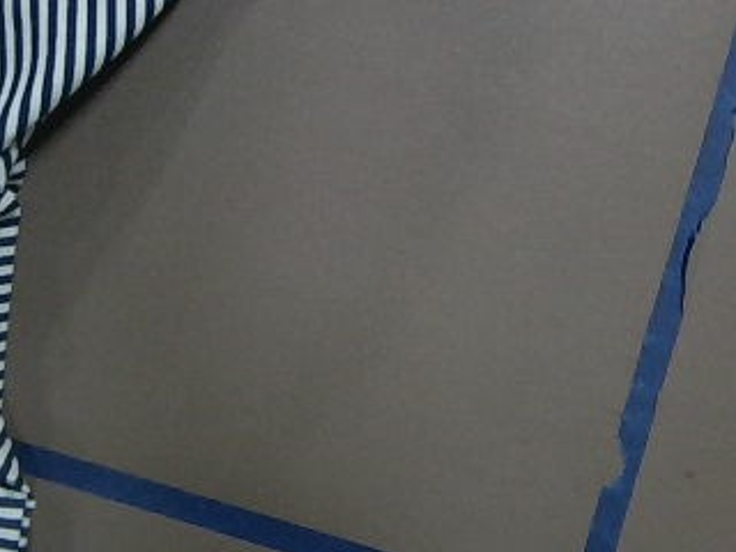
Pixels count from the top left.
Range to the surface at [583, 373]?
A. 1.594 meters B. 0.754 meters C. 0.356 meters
C
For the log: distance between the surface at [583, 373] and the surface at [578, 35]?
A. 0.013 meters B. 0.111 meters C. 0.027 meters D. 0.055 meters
B
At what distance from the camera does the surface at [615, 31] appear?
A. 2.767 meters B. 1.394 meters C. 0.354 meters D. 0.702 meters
C
